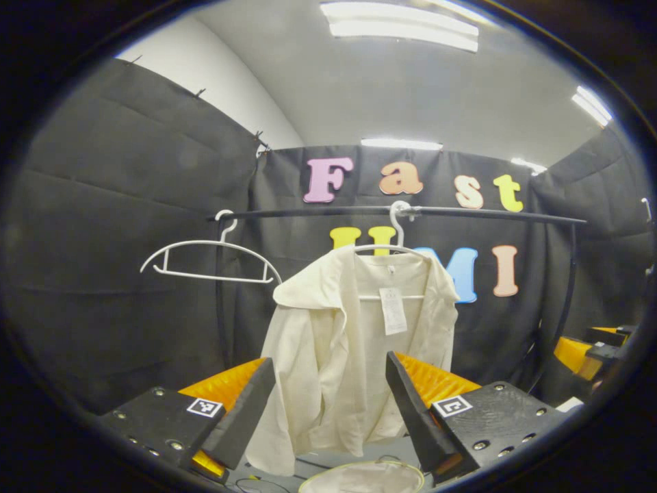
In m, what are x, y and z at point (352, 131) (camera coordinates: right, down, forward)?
(0.294, -1.637, 2.390)

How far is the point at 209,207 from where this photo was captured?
93.5cm

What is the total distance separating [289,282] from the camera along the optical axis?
0.29m

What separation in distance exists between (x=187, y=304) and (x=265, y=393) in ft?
2.81

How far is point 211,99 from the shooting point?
95.0cm

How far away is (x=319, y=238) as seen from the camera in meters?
1.13

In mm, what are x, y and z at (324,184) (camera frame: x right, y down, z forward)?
(-26, -411, 1231)

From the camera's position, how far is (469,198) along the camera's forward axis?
1027mm

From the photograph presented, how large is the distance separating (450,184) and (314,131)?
206.7 cm

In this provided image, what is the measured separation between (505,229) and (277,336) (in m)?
1.30

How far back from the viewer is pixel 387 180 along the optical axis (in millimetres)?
1172

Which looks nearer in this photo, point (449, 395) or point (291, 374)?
point (449, 395)

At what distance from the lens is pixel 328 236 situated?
1125mm

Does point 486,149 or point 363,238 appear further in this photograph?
point 486,149

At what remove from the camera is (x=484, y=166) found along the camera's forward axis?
104.4cm

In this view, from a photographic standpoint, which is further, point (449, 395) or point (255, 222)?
point (255, 222)

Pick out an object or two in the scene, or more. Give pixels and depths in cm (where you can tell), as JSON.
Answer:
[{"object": "wall cloth", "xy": [117, 225]}, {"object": "hamper", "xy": [364, 477]}, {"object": "white hanger", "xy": [400, 239]}, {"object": "white tag", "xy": [393, 310], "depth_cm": 36.4}, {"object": "bare hanger", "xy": [206, 259]}, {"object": "plain cream shirt", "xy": [343, 343], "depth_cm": 29.2}]

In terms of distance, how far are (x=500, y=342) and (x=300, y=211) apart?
130.9 centimetres
